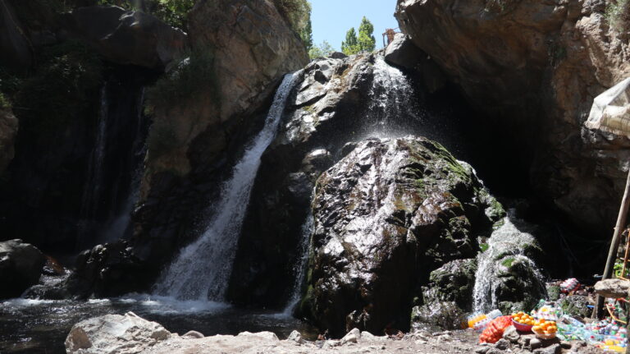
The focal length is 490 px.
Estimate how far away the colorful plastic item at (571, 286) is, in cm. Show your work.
Opposite edges: (559, 285), (580, 285)
Actual size ≈ 34.7 cm
Size in pixels = 580 - 559 = 21 px
Distance = focal length * actual size / size in pixels = 490 * 34.7 / 21 = 809.7 cm
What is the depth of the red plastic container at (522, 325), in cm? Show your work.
Opposite edges: (512, 321), (532, 325)
Actual size ≈ 24.6 cm
Size in pixels = sqrt((532 - 512)^2 + (325 - 321)^2) = 20 px
Distance = focal length * actual size / size in pixels = 490 * 24.6 / 20 = 602.7 cm
